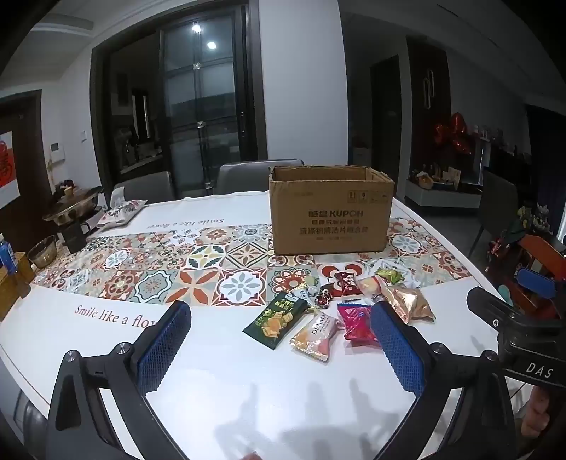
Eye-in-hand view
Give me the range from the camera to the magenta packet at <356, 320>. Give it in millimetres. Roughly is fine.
260mm

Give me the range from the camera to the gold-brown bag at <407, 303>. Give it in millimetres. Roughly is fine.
257mm

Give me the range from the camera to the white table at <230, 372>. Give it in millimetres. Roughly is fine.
228mm

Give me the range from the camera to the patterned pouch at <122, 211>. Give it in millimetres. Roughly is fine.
638mm

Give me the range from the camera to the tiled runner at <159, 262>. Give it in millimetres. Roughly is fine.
438mm

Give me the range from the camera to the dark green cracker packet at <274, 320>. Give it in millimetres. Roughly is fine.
280mm

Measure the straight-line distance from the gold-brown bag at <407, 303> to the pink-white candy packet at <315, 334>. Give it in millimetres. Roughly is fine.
137mm

